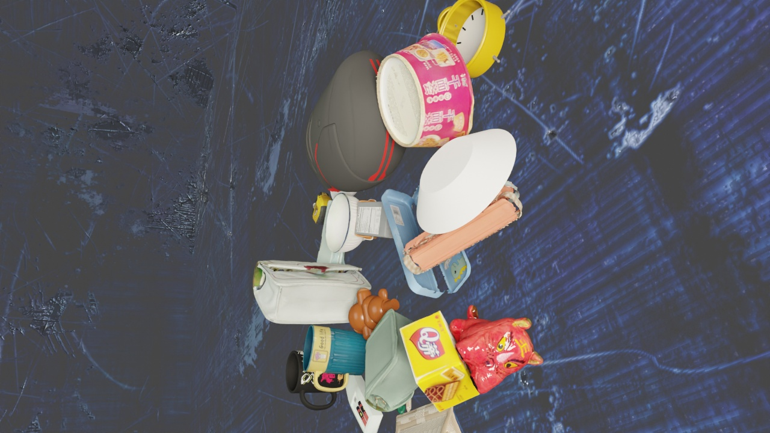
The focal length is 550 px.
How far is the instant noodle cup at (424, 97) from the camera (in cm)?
83.2
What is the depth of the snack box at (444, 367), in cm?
72.2
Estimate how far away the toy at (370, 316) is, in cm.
96.9
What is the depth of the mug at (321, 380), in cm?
110.7
